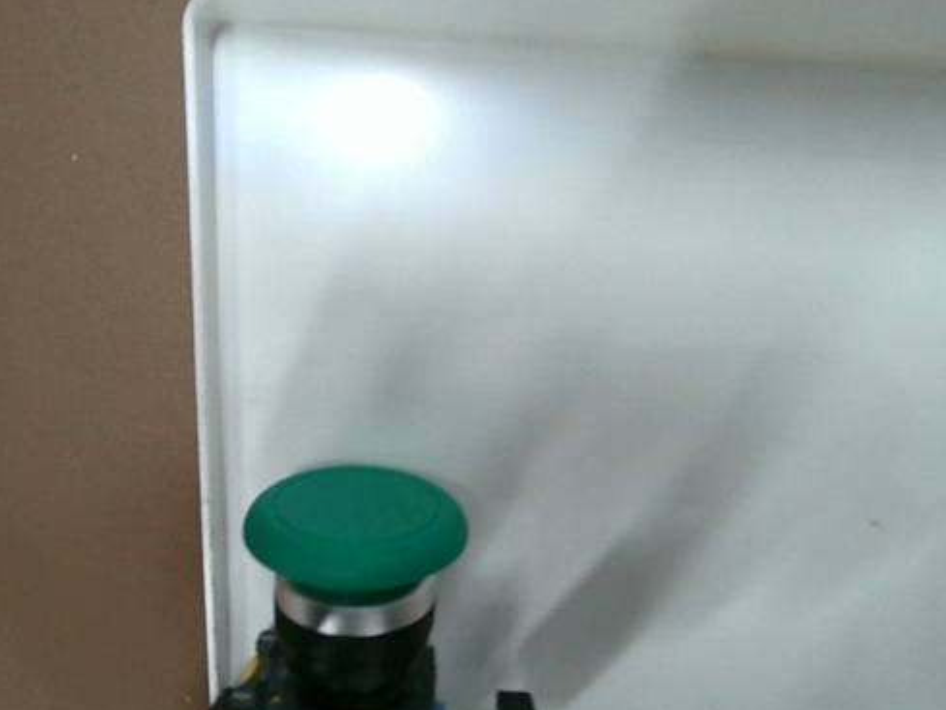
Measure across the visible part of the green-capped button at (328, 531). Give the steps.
Physical size ~ 4.8 cm
Edge pixels: (244, 525), (462, 543)
Apparent size = sqrt((462 - 244)**2 + (543 - 525)**2) = 219 px
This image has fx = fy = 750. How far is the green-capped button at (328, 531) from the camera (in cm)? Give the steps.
Distance = focal length * physical size / apparent size = 750 * 4.8 / 219 = 16.4 cm
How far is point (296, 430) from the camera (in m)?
0.211
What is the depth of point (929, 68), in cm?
17.4
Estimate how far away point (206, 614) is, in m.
0.248
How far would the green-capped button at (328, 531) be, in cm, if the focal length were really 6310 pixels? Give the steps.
Distance = focal length * physical size / apparent size = 6310 * 4.8 / 219 = 138.3 cm
